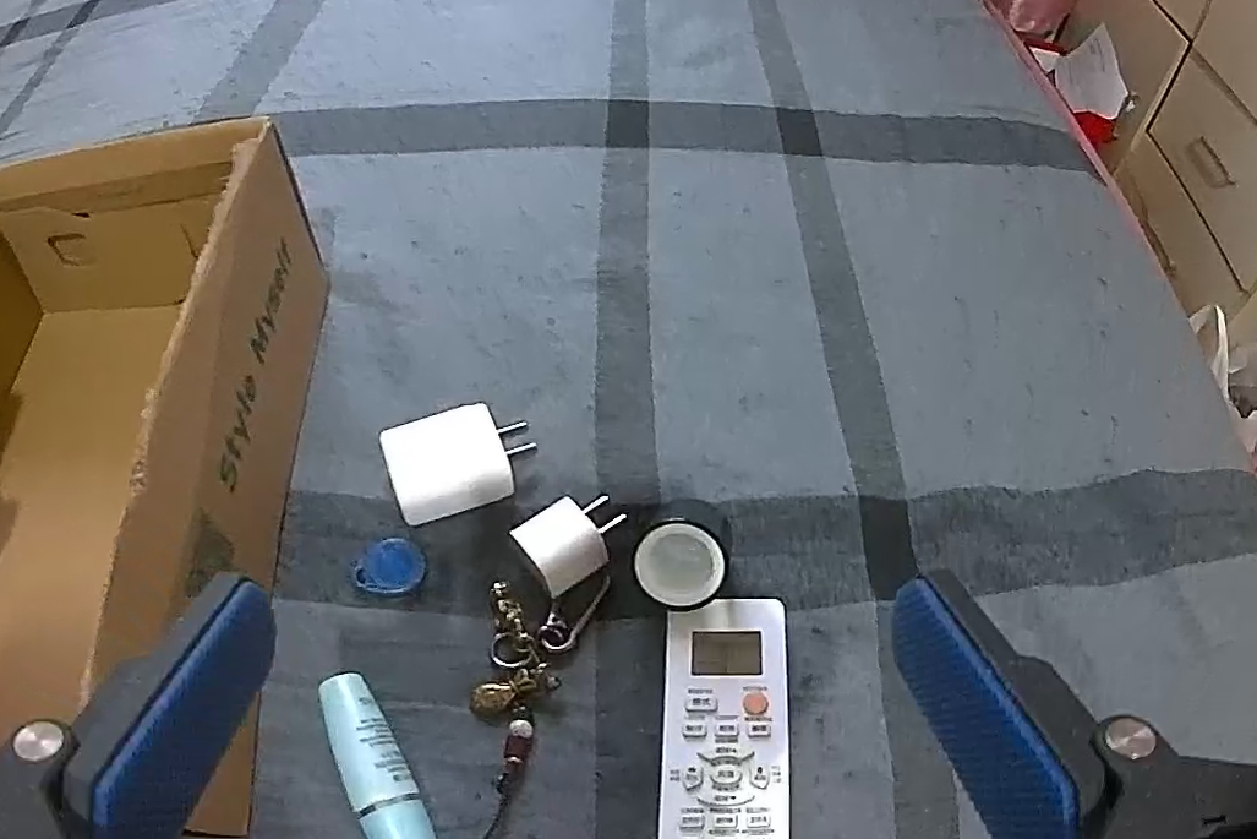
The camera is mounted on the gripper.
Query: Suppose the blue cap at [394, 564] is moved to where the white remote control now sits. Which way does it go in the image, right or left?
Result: right
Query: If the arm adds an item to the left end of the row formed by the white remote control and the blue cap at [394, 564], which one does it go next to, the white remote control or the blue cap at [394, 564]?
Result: the blue cap
